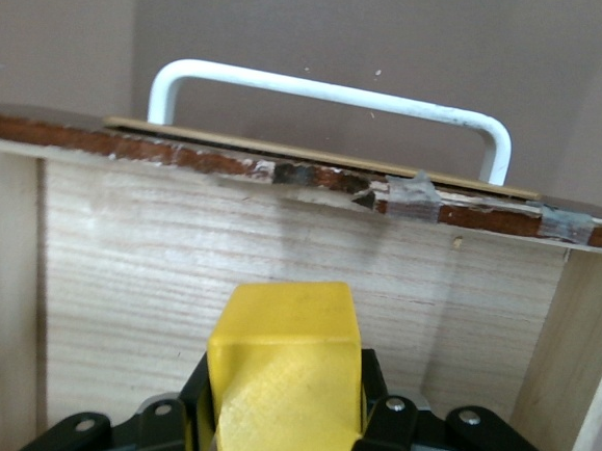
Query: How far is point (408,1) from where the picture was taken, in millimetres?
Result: The depth is 291 mm.
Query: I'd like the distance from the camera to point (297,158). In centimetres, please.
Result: The camera is 17.1 cm from point (297,158).
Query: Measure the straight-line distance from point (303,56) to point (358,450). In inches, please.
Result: I get 11.1 in.
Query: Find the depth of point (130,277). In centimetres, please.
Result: Maybe 23.6 cm.
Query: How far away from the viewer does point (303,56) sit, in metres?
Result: The camera is 0.305 m from point (303,56).
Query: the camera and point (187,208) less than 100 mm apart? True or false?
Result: False.
